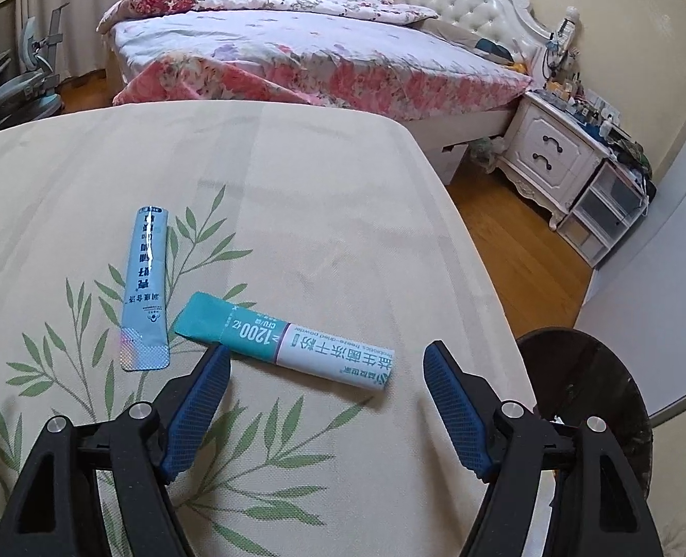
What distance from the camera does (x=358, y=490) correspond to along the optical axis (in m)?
0.102

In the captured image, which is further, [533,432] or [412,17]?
[412,17]

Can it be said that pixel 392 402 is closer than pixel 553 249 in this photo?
Yes

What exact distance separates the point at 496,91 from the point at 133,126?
1.338 m

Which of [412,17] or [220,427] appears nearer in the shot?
[220,427]

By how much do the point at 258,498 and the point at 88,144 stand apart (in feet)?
0.941

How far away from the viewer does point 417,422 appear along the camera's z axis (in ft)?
0.404

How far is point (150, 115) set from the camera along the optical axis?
22.7 cm

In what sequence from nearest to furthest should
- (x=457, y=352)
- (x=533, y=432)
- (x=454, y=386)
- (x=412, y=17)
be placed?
(x=533, y=432), (x=454, y=386), (x=457, y=352), (x=412, y=17)

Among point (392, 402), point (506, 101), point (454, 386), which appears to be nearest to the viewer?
point (454, 386)

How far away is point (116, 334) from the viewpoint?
0.115 metres

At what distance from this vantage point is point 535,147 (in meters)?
1.315

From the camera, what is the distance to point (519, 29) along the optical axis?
1.235 meters

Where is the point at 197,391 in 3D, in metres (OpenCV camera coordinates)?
(-0.042, 0.033, 0.082)

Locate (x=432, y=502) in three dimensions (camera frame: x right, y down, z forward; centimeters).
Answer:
(3.7, 9.1, 10.2)

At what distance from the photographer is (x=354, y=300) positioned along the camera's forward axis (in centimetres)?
15.5

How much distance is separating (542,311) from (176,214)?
1.284 m

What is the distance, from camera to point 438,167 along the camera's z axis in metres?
1.248

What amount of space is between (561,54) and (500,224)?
1.154m

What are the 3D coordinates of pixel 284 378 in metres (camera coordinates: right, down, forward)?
(-0.023, 0.041, 0.124)

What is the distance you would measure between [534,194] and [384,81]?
120.6 cm

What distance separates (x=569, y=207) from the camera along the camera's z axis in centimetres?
134.2

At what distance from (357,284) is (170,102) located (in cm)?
26.5
